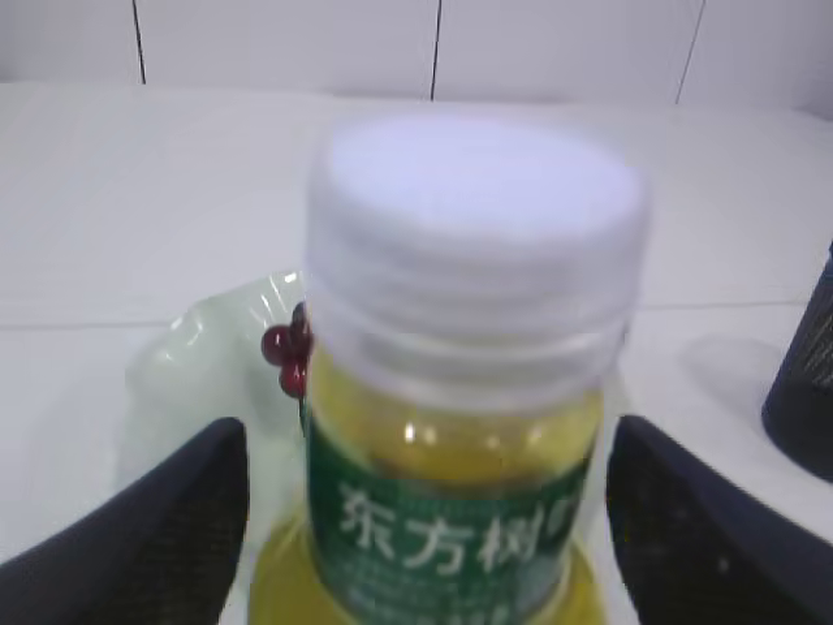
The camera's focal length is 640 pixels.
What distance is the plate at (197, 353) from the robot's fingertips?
21.0 centimetres, roughly.
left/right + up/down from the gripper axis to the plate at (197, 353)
It's 10.6 centimetres left and 6.2 centimetres down.
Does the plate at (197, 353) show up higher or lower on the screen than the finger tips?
The plate at (197, 353) is higher in the picture.
